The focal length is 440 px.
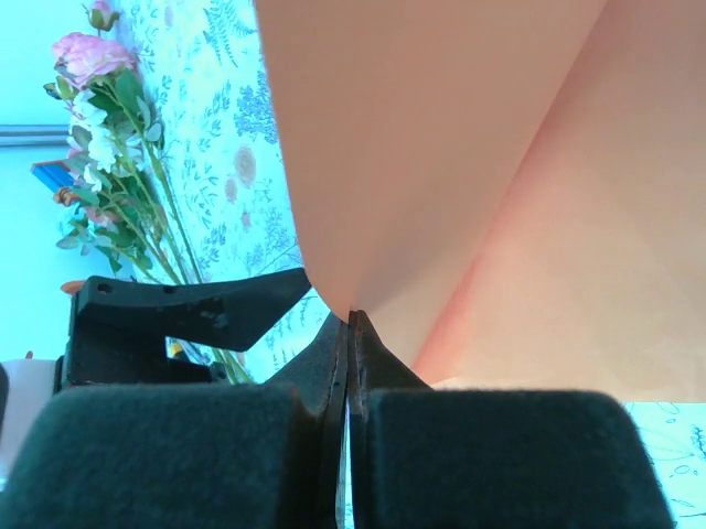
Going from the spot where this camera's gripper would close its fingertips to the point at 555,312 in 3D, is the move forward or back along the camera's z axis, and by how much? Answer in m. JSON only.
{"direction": "forward", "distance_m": 0.061}

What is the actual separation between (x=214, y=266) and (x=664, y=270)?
436 millimetres

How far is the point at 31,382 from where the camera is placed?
0.668ft

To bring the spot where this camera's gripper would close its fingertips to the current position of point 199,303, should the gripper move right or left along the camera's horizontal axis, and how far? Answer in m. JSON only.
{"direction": "left", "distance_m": 0.084}

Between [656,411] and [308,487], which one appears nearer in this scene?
[308,487]

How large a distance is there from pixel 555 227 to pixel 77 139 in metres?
0.64

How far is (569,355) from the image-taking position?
21.0cm

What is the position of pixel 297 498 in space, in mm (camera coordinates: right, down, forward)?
(-6, 26, 47)

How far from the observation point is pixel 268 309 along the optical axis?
0.847 ft

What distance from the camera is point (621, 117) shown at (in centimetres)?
17.1

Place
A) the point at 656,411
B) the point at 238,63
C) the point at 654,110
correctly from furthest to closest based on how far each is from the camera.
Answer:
the point at 238,63 → the point at 656,411 → the point at 654,110

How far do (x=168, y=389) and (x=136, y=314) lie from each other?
21.9cm

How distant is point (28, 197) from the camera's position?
76.6 cm

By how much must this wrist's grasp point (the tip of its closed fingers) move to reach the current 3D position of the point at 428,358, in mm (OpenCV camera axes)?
(44, 36, 100)

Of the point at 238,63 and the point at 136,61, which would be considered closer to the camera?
the point at 238,63

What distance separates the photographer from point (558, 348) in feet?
0.70

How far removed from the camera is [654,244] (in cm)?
17.4

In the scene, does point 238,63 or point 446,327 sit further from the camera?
point 238,63

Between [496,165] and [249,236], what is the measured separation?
0.29 m

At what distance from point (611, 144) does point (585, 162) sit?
1.2cm

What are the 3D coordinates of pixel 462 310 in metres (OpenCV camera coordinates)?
(0.061, 0.027, 0.245)

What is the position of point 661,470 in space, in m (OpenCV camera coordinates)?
(0.136, 0.092, 0.190)

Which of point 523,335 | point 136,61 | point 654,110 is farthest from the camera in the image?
point 136,61

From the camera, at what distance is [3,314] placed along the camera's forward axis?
2.308 ft

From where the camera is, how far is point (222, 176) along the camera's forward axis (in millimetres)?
441

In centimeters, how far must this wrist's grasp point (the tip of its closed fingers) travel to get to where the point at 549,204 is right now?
11.4

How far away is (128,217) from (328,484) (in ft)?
2.23
